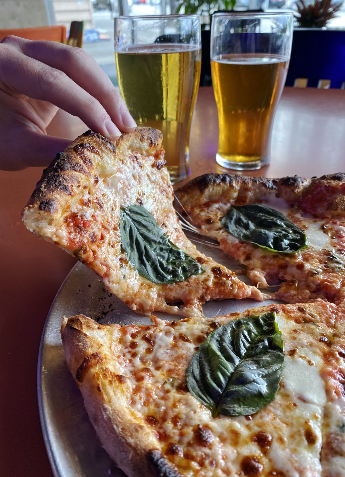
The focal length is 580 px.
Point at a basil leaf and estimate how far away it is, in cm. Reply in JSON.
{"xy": [238, 366], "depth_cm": 33.8}
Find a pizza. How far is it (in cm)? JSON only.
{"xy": [127, 225], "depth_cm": 40.8}
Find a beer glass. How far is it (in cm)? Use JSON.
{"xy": [162, 78], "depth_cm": 51.3}
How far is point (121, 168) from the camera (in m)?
0.416
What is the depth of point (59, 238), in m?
0.356
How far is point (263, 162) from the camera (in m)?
0.614
